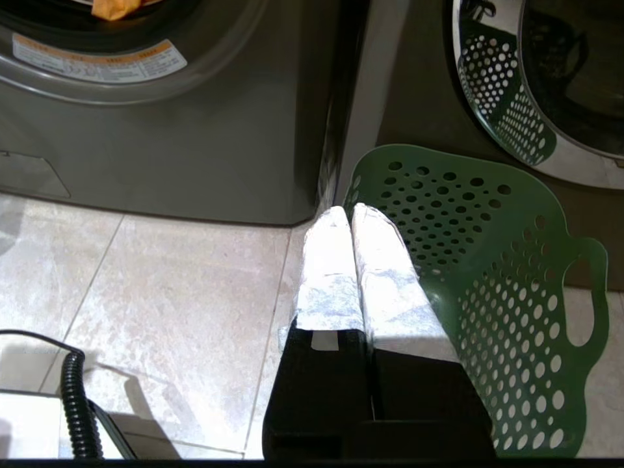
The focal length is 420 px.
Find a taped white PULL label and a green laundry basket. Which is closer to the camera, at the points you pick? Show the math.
Taped white PULL label: at (136, 67), depth ≈ 57.3 cm
Green laundry basket: at (477, 215), depth ≈ 63.8 cm
Comparison: 57.3 < 63.8
Answer: taped white PULL label
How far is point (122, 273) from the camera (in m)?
0.761
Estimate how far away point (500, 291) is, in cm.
63.0
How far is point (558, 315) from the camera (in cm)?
48.0
